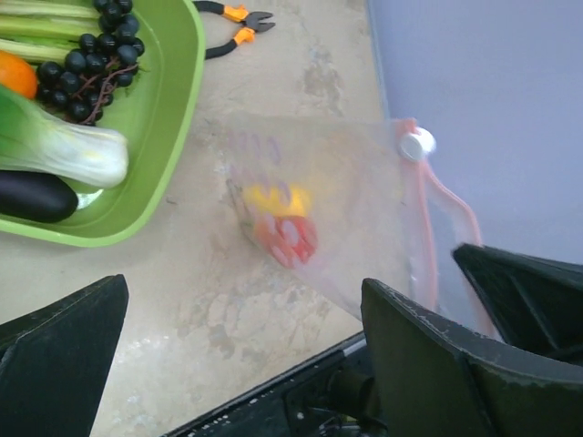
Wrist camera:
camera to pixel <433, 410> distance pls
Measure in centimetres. 8.9 cm
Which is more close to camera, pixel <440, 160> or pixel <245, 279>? pixel <245, 279>
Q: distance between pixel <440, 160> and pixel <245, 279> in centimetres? 43.7 cm
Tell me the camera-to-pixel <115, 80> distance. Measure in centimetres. 36.7 cm
